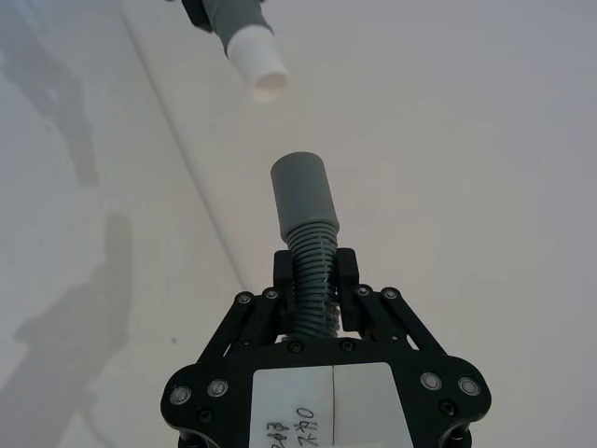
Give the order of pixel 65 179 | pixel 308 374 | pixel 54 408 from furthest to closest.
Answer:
pixel 65 179 > pixel 54 408 > pixel 308 374

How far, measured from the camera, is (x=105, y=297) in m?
0.28

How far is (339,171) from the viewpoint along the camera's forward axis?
19.27 inches

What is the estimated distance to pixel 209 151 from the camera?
1.684ft

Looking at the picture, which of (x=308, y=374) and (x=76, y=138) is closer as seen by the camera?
(x=308, y=374)

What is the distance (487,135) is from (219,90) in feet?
1.18

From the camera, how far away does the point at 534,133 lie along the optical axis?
1.451ft

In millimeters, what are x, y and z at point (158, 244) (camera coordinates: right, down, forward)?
(-134, 19, 344)

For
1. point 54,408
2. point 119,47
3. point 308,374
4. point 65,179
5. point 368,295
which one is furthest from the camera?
point 119,47

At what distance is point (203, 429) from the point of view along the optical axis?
0.306 feet

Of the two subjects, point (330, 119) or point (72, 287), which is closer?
point (72, 287)

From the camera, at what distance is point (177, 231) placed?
372 millimetres

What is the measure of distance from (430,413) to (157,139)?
1.312ft

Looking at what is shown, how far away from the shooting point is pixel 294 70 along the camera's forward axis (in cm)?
49.6

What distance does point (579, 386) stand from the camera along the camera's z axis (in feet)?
1.43

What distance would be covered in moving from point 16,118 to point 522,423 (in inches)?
24.28

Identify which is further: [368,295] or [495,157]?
[495,157]

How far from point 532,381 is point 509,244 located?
0.17 m

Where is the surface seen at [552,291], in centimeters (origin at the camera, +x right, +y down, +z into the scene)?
(30.3, 8.1, 43.6)

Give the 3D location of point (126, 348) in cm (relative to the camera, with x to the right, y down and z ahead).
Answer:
(-13.1, 9.4, 27.5)

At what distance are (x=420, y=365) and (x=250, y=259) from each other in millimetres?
391

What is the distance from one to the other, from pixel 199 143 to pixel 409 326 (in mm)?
437

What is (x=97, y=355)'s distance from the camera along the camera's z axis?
256 millimetres
